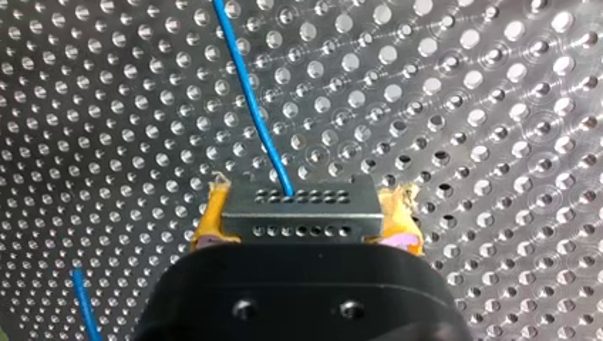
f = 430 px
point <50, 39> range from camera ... 11 inches
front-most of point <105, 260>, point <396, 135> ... point <396, 135>
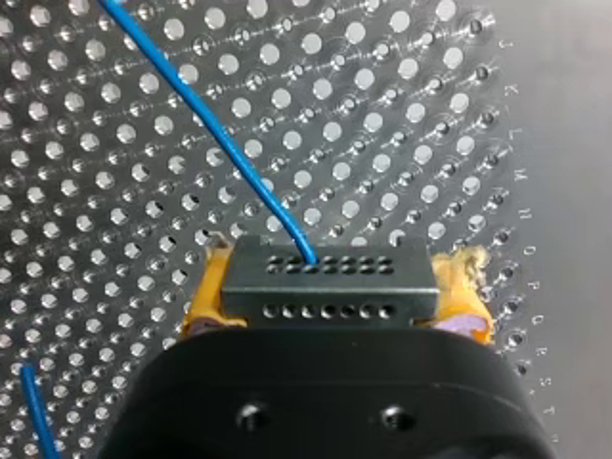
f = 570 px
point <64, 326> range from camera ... 13 inches
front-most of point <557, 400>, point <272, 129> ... point <272, 129>
